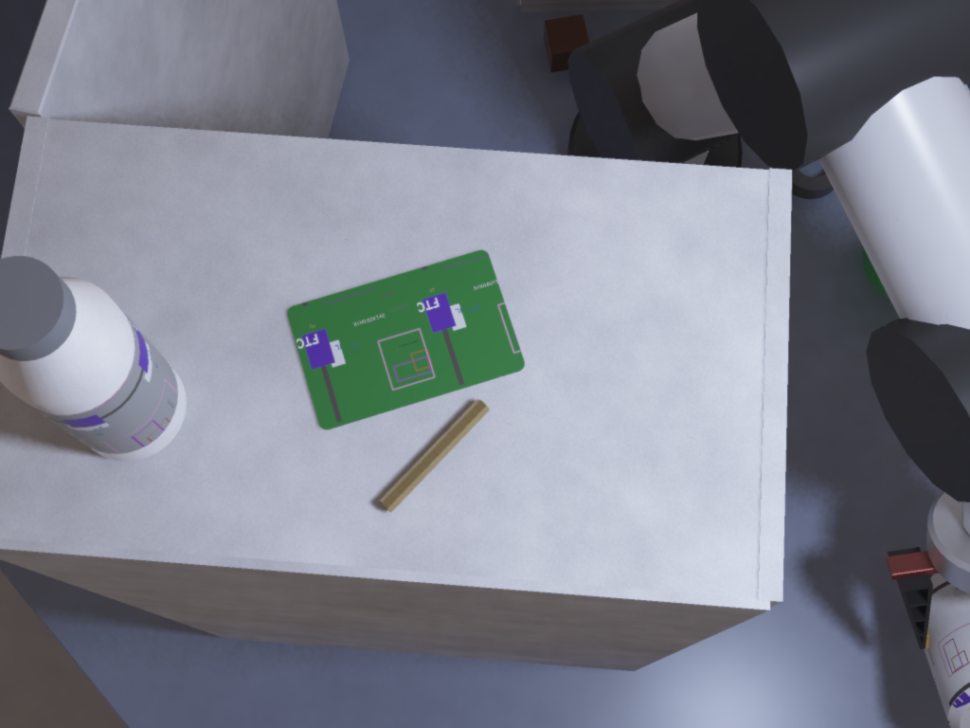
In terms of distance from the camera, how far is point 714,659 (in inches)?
40.75

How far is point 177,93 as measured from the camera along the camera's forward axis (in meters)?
0.746

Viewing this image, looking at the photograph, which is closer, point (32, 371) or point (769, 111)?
point (32, 371)

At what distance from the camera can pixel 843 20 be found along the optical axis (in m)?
0.658

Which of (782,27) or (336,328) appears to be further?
(782,27)

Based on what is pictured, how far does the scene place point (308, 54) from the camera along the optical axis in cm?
101.9

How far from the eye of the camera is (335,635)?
0.896 meters

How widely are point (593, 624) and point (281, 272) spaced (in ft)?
0.752

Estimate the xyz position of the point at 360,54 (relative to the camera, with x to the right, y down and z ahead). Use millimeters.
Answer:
(-108, -267, 1171)

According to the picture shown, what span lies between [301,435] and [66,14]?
0.216 metres

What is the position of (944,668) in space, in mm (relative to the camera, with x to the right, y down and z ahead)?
(304, 202, 897)

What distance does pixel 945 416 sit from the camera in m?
0.723

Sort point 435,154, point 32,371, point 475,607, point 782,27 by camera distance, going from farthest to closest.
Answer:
point 782,27, point 475,607, point 435,154, point 32,371

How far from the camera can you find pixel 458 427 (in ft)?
1.750

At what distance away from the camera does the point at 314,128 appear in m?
1.089

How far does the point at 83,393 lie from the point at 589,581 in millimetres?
203

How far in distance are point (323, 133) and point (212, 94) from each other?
322mm

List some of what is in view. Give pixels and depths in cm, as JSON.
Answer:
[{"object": "bottle", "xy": [84, 363], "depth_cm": 43.7}, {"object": "card", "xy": [404, 339], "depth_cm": 54.8}]
